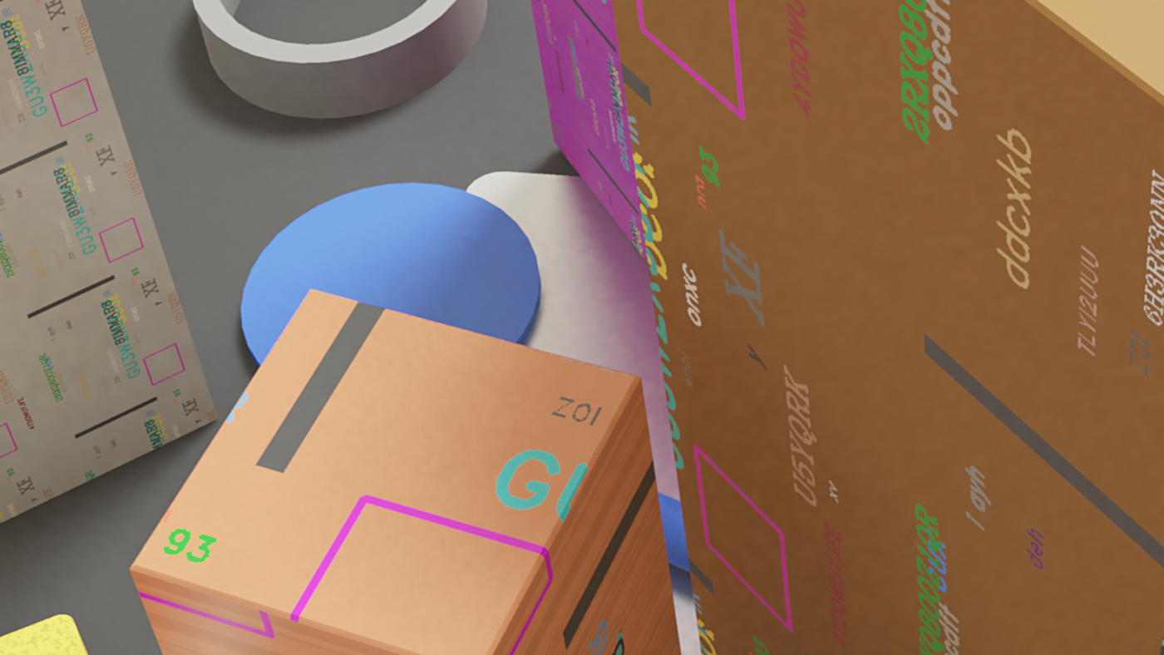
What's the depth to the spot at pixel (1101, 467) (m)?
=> 0.46 m.
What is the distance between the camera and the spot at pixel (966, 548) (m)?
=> 0.52 m.
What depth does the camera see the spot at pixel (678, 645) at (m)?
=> 0.60 m.
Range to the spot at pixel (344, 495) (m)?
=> 0.52 m.
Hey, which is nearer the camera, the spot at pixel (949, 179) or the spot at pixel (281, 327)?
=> The spot at pixel (949, 179).
